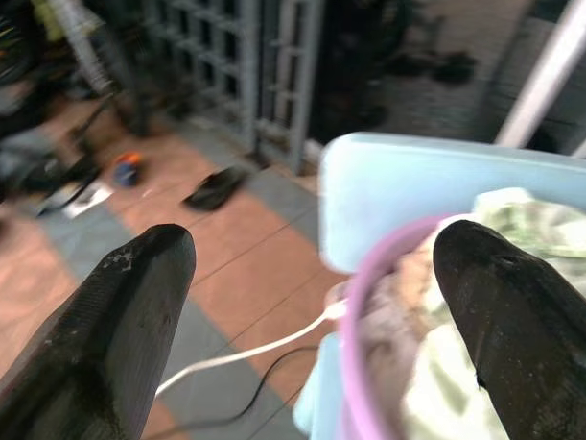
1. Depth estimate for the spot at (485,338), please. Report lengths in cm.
7.9 cm
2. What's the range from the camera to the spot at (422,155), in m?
0.384 m
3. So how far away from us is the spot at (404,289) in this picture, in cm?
36.6 cm
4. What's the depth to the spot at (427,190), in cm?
40.4 cm
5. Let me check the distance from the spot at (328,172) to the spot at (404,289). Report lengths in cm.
14.1 cm
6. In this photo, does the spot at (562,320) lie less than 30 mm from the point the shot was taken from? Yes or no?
no
